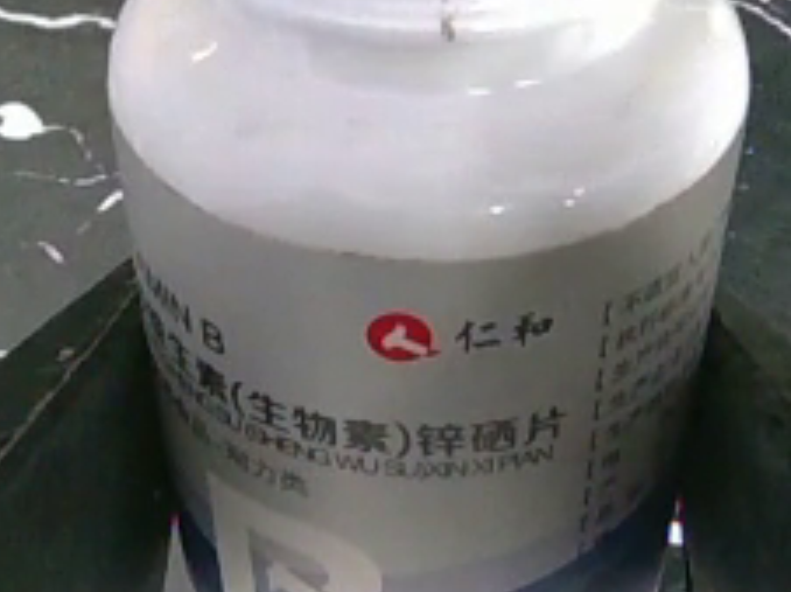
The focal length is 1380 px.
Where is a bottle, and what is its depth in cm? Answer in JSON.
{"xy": [435, 64], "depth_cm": 9.0}
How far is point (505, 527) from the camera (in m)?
0.109
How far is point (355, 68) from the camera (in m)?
0.091
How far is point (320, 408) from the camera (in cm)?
10.1
